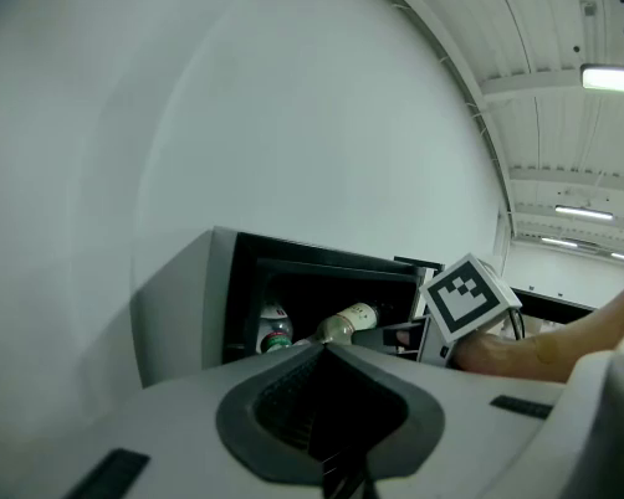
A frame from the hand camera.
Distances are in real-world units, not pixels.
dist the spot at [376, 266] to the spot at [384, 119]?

Approx. 30.8 in.

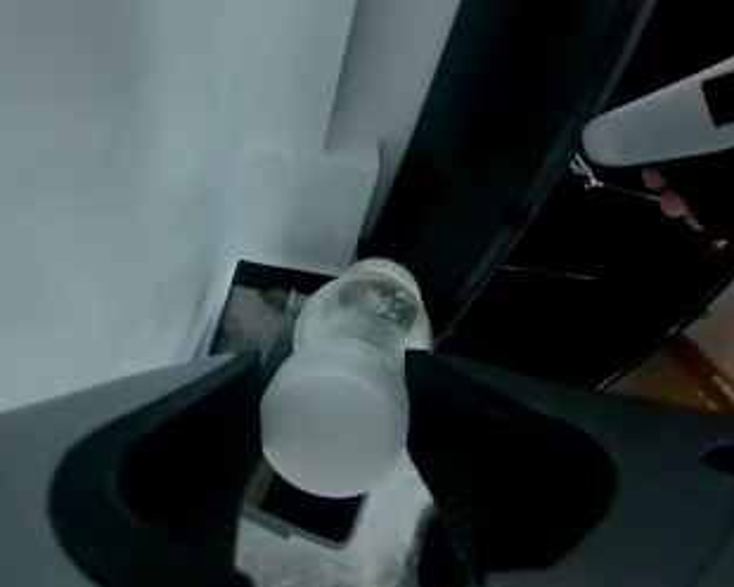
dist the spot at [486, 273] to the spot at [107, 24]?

Approx. 16.6 in.

